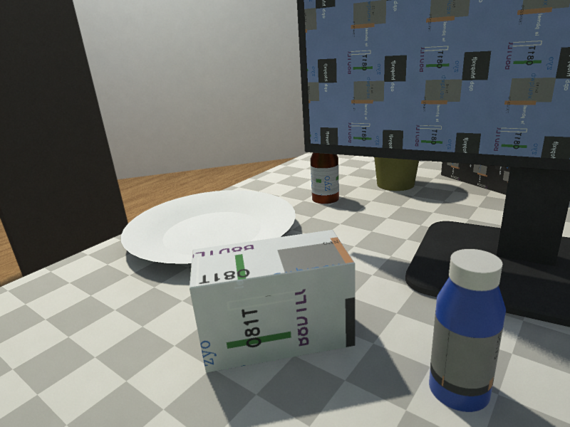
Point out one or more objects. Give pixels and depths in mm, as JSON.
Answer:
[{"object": "bottle", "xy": [467, 331], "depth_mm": 255}, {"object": "box", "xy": [273, 299], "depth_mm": 315}, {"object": "plate", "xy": [206, 224], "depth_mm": 597}]

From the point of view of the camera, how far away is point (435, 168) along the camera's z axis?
0.774m

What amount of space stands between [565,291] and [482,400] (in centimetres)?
17.4

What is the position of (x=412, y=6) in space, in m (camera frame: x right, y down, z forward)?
(0.123, -0.198, 0.386)

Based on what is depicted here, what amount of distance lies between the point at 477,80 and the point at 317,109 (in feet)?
0.564

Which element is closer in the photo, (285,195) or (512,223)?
(512,223)

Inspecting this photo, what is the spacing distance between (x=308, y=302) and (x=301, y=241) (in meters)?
0.056

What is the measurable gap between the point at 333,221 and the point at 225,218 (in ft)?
0.533

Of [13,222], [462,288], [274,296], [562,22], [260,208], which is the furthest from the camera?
[13,222]

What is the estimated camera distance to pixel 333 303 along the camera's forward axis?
326mm

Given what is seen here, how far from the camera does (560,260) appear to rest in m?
0.430

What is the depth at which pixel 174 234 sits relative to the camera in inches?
22.57

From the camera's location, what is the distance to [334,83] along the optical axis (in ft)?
1.484

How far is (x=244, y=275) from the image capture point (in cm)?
30.8

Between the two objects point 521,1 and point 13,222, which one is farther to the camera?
point 13,222

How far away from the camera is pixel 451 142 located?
1.363ft

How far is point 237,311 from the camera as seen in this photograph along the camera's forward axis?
313 millimetres

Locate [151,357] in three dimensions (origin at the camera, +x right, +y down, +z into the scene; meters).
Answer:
(-0.117, 0.126, 0.353)
